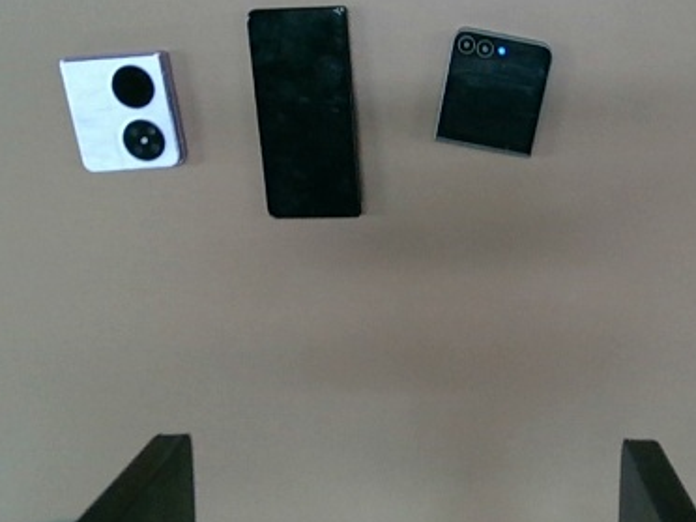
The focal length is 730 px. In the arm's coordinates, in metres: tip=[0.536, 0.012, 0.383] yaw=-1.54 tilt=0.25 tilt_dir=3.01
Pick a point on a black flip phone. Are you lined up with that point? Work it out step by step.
Black flip phone: pixel (296, 45)
Going straight down, the gripper lands at: (460, 94)
Offset right in the image ≈ -0.116 m
Offset up in the image ≈ 0.037 m
Image right, in the arm's axes = (cos(yaw), sin(yaw)) = (cos(-1.54), sin(-1.54)) = (0.031, -1.000)
Image up, in the arm's axes = (-sin(yaw), cos(yaw)) = (1.000, 0.031)
Move = offset right * image right + offset up * image up = -0.116 * (0.031, -1.000) + 0.037 * (1.000, 0.031) = (0.033, 0.117) m
New position = tip + move = (0.536, 0.012) + (0.033, 0.117) = (0.569, 0.129) m
Length of the move = sqrt(0.033^2 + 0.117^2) = 0.122 m
Lined up (within 0.02 m)? 0.122 >= 0.02, so no
